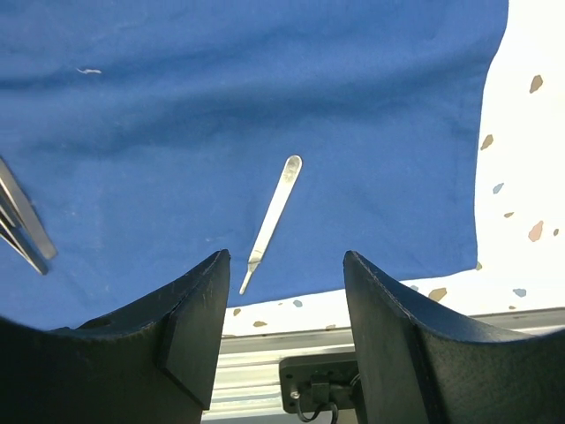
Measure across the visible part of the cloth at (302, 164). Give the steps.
True size ≈ 33.6 cm
Edges: (8, 164), (475, 164)
Apparent size = 475 - 8 = 467 px
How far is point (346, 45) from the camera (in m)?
0.206
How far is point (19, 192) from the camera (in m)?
0.250
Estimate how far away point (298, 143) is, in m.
0.248
